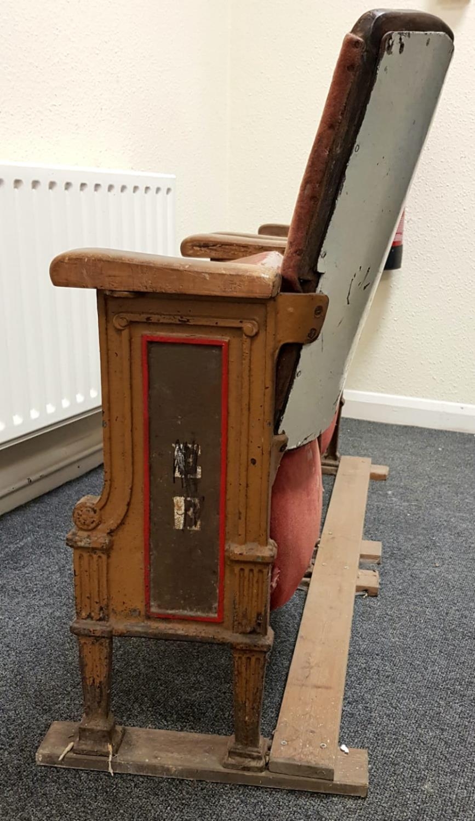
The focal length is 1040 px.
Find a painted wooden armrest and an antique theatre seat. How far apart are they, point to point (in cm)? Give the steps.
Painted wooden armrest: at (166, 274), depth ~ 121.1 cm
Antique theatre seat: at (244, 436), depth ~ 127.0 cm
Difference across the image ~ 21.1 cm
Depth difference = 127.0 - 121.1 = 5.9 cm
Straight-line distance = sqrt(difference across the image**2 + depth difference**2) = sqrt(21.1**2 + 5.9**2) = 21.9 cm
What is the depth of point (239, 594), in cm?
131.2
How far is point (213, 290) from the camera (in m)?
1.209
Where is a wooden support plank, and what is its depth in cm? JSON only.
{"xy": [194, 761], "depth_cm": 136.9}
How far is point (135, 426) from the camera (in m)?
1.286
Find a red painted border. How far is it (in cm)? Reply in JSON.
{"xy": [223, 472], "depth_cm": 129.1}
